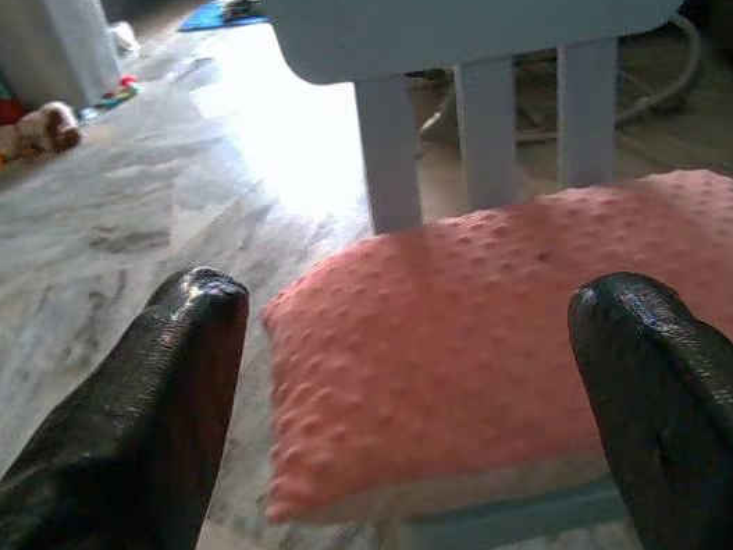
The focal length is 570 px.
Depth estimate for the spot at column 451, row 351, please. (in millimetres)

326 millimetres

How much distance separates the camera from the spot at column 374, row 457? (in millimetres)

288 millimetres

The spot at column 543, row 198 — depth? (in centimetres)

43.7 centimetres

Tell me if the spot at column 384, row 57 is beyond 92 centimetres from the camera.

No

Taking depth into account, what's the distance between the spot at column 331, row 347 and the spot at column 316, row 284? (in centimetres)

7.0 centimetres

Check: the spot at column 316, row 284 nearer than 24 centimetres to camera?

No

